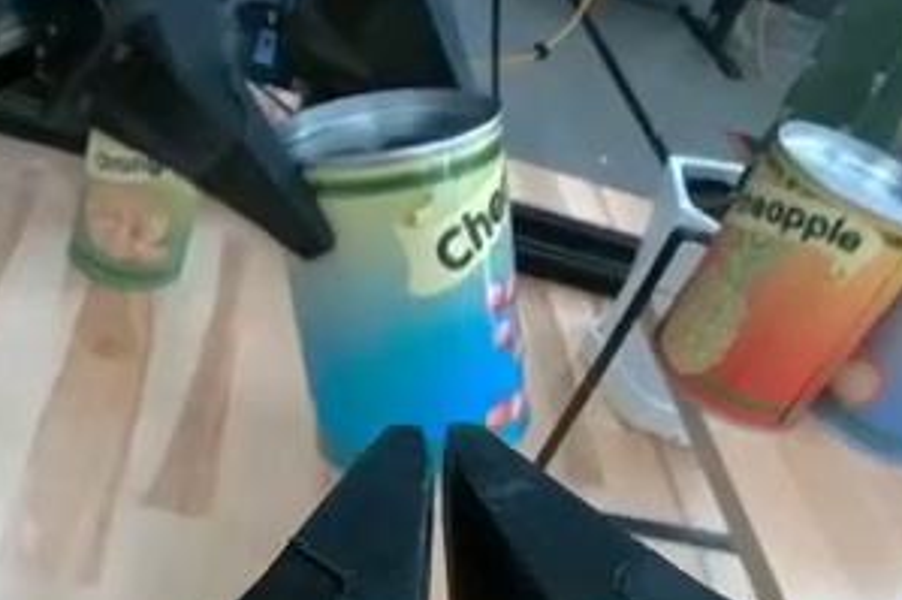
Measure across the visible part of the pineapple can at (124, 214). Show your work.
Real span ≈ 6.0 cm
Endpoints: (80, 202), (187, 233)
Span in pixels = √((187 − 80)² + (233 − 202)²) = 111 px
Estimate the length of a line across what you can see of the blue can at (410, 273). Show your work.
Real span ≈ 6.2 cm
Endpoints: (290, 287), (515, 262)
Span in pixels = √((515 − 290)² + (287 − 262)²) = 226 px
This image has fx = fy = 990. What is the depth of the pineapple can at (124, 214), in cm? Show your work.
Distance from the camera = focal length × real span / span in pixels = 990 × 6.0 / 111 = 53.5 cm
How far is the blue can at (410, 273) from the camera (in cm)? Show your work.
Distance from the camera = focal length × real span / span in pixels = 990 × 6.2 / 226 = 27.2 cm
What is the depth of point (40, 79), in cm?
23.7
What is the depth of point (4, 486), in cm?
42.7
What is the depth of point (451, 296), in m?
0.261
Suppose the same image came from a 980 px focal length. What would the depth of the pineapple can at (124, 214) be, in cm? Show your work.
Distance from the camera = focal length × real span / span in pixels = 980 × 6.0 / 111 = 53.0 cm
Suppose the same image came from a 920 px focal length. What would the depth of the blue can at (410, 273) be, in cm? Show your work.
Distance from the camera = focal length × real span / span in pixels = 920 × 6.2 / 226 = 25.2 cm
